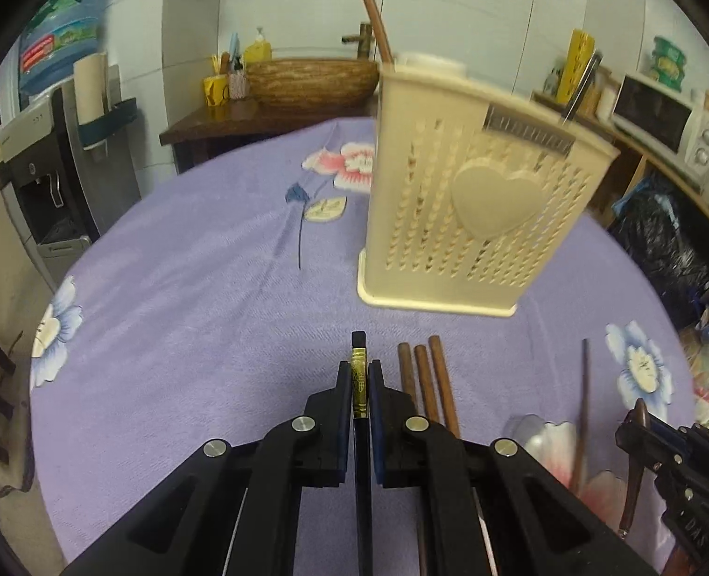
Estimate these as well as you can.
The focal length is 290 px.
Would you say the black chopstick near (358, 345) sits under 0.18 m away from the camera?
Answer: Yes
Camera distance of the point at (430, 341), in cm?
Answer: 18.8 cm
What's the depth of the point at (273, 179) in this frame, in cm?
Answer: 32.0 cm
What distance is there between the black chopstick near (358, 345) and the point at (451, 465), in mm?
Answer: 78 mm
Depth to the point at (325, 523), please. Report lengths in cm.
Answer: 10.8 cm
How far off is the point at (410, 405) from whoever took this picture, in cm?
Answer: 9.0 cm
